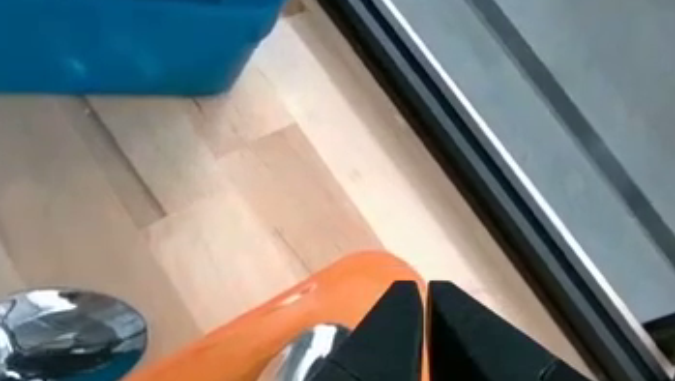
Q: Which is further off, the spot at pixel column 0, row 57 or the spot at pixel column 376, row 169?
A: The spot at pixel column 376, row 169.
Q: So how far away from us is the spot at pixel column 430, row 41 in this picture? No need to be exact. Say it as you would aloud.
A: One hundred fifty-four centimetres.
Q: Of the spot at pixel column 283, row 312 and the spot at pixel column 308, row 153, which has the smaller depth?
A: The spot at pixel column 283, row 312.
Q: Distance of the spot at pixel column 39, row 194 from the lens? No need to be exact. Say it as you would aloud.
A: Twenty-five centimetres.
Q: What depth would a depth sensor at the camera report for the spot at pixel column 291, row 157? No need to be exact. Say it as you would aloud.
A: Twenty-nine centimetres.
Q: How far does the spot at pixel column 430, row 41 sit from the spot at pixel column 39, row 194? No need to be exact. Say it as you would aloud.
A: One hundred thirty-nine centimetres.
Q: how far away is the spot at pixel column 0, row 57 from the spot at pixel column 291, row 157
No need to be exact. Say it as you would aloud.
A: Twelve centimetres.
